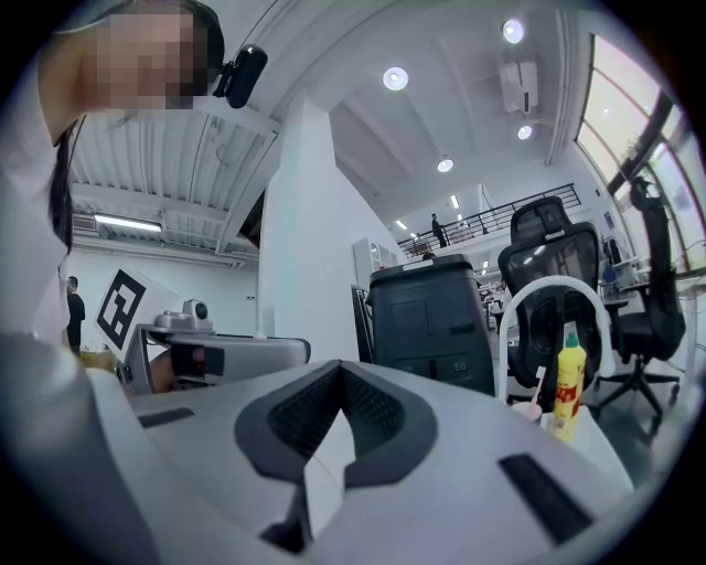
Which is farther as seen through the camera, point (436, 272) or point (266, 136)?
point (266, 136)

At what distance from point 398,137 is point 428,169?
1478mm

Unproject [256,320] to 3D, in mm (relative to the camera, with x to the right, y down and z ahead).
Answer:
(-2089, 890, 3502)

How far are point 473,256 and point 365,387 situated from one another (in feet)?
19.82

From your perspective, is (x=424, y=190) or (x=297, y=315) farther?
(x=424, y=190)

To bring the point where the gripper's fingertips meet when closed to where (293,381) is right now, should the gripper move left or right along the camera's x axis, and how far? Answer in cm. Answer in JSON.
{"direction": "left", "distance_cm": 2.2}

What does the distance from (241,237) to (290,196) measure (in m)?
2.56

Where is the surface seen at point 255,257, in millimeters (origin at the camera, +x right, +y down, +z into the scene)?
(-1930, -503, 3219)

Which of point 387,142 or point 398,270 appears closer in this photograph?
point 398,270

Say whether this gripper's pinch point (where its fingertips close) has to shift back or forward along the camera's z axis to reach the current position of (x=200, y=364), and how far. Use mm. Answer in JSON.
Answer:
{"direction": "back", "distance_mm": 20}

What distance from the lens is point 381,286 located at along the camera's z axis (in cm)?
78.6

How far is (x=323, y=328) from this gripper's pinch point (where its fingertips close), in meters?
0.43

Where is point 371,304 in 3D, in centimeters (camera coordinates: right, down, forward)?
(11.9, 11.4, 84.2)

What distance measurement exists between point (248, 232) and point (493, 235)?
6.39m

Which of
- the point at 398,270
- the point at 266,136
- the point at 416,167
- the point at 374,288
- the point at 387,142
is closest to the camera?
the point at 398,270

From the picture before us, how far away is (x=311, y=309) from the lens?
501 millimetres

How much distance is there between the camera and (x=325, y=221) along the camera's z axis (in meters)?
0.64

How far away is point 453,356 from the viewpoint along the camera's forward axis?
58.7cm

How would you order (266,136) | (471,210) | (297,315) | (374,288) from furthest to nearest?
(471,210)
(266,136)
(374,288)
(297,315)

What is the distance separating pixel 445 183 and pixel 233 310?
7.01m

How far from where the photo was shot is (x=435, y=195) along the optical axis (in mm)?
5186

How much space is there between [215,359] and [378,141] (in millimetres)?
4911

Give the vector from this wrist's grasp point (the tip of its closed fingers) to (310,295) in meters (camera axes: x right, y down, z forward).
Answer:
(-0.108, -0.011, 0.402)

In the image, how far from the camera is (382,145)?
11.469ft

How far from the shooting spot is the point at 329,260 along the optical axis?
1.988ft

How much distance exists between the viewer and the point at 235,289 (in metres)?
3.35

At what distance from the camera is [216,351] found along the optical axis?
92 mm
